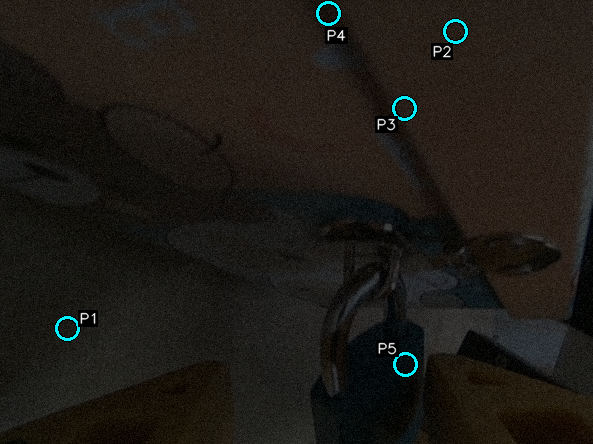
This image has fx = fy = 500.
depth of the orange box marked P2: 34mm
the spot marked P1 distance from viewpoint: 103mm
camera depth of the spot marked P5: 90mm
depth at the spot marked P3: 44mm
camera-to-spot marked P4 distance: 35mm
